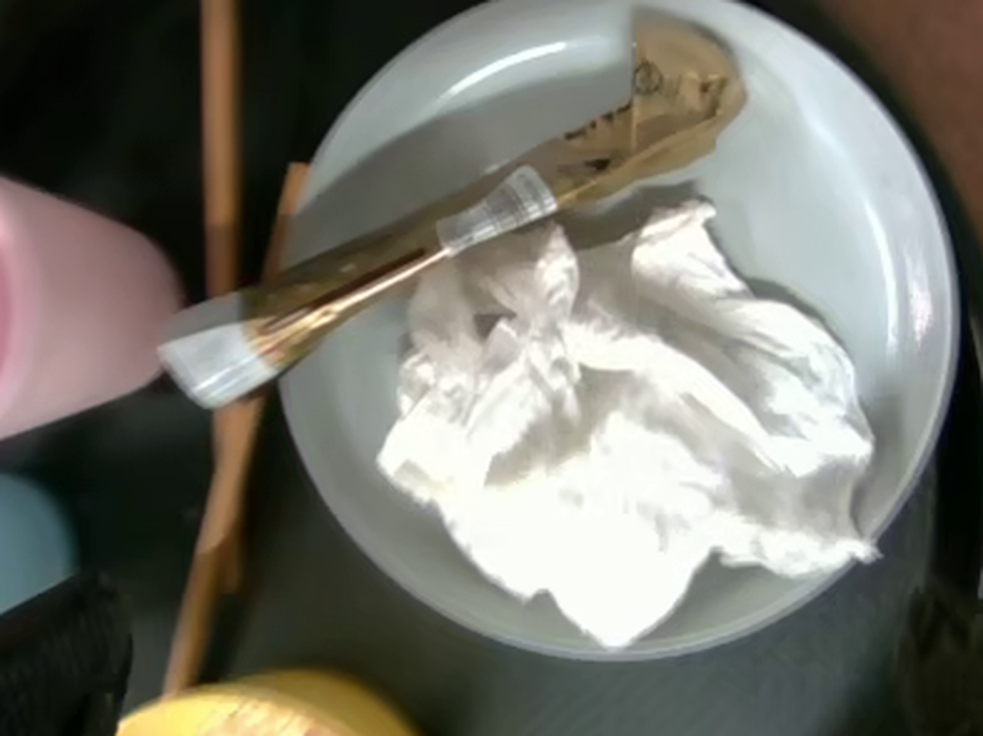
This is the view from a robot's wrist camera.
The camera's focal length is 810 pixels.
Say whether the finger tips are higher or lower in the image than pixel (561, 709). Higher.
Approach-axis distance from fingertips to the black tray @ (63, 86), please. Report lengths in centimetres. About 20.5 centimetres.
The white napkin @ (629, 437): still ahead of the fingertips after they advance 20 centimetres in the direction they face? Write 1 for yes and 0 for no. 0
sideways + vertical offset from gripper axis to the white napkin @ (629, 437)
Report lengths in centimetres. 2.8 centimetres right, 3.4 centimetres down.
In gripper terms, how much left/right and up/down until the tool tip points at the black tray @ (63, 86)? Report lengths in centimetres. 15.1 centimetres left, 3.1 centimetres up.
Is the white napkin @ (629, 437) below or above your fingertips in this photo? Above.
